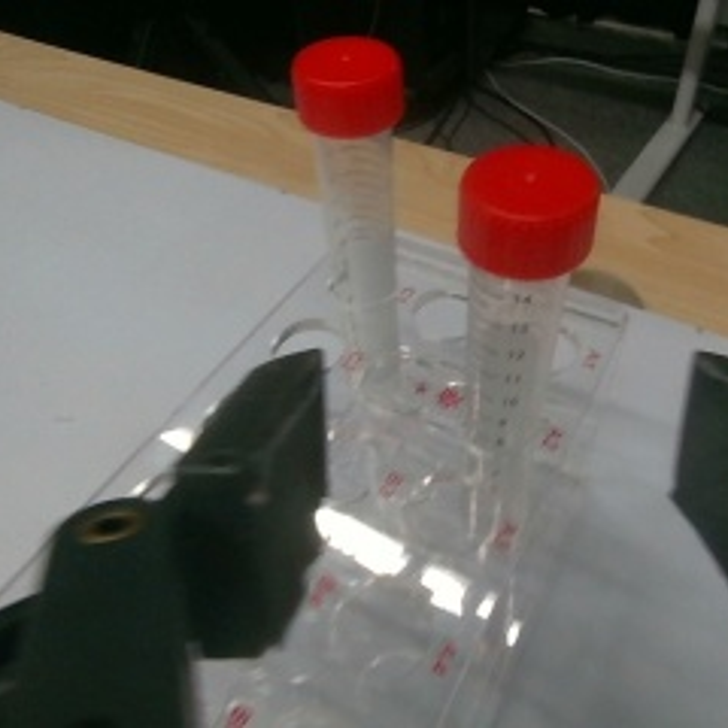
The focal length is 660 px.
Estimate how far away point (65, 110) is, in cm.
42.8
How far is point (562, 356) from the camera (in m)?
0.244
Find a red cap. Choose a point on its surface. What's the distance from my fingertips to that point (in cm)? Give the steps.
Where the fingertips would meet: pixel (490, 401), depth ≈ 11.2 cm
Red cap: pixel (532, 189), depth ≈ 9.5 cm
Ahead = object depth - fingertip depth = 9.5 - 11.2 = -1.7 cm
Right of the fingertips ≈ 0.5 cm
Down from the fingertips ≈ -3.1 cm
Distance = √(ahead² + right² + down²) = √((-1.7)² + 0.5² + (-3.1)²) = 3.6 cm
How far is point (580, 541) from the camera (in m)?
0.195
